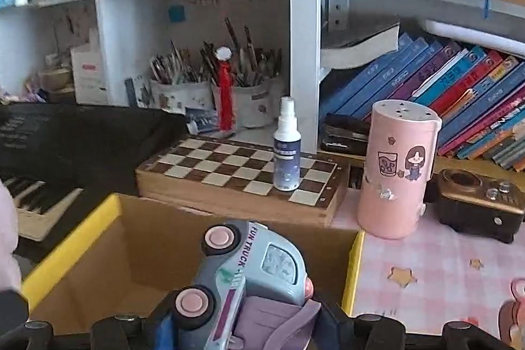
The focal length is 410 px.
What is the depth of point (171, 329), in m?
0.109
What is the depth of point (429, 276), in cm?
43.9
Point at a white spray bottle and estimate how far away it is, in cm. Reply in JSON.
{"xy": [285, 145], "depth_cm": 48.5}
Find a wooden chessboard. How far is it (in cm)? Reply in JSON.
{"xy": [244, 177], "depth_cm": 55.5}
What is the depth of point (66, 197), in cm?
57.0
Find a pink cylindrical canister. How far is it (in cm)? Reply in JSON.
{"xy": [395, 170], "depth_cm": 45.4}
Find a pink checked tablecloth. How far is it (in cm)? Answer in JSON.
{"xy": [453, 271], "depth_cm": 44.2}
